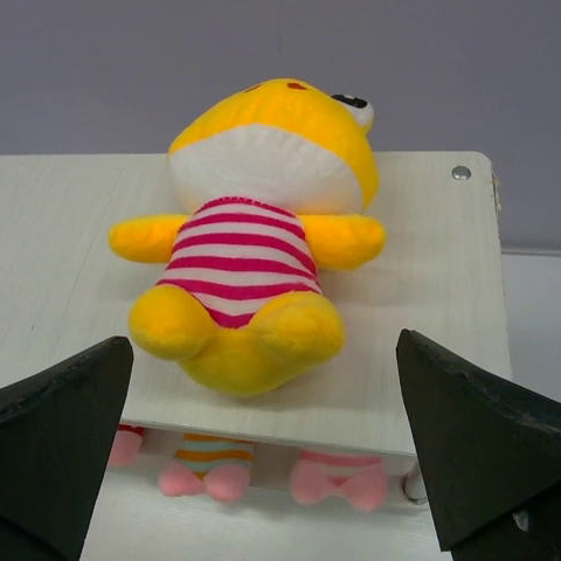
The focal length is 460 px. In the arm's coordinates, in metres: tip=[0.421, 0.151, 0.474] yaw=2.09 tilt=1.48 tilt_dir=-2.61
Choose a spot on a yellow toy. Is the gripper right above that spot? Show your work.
Yellow toy: pixel (275, 174)
Going straight down, the gripper lands at: (301, 433)
Error right in the picture ≈ 0.001 m
Error up in the picture ≈ 0.098 m
Picture right, in the arm's axes = (cos(yaw), sin(yaw)) = (cos(2.09), sin(2.09)) = (-0.496, 0.868)
Picture up, in the arm's axes = (-sin(yaw), cos(yaw)) = (-0.868, -0.496)
Move = error right × picture right + error up × picture up = 0.001 × (-0.496, 0.868) + 0.098 × (-0.868, -0.496) = (-0.086, -0.048) m
New position = tip + move = (0.421, 0.151) + (-0.086, -0.048) = (0.335, 0.103) m
Length of the move = √((-0.086)² + (-0.048)²) = 0.098 m
Lined up (within 0.02 m)? 0.098 ≥ 0.02, so no
